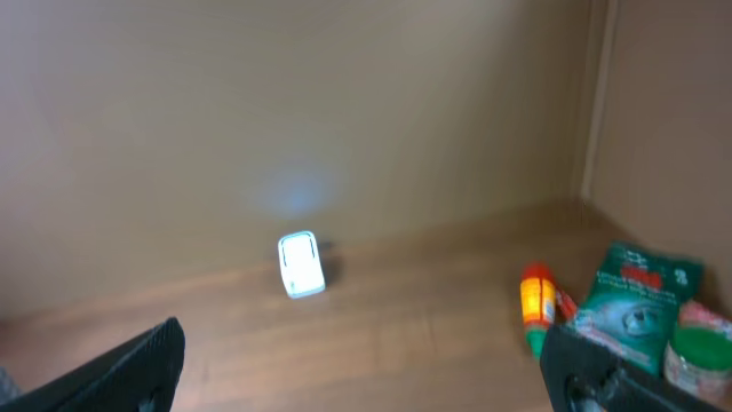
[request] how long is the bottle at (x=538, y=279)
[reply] 17.6 cm
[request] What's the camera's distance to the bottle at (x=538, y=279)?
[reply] 68.0 cm
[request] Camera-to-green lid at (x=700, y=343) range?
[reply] 49.1 cm
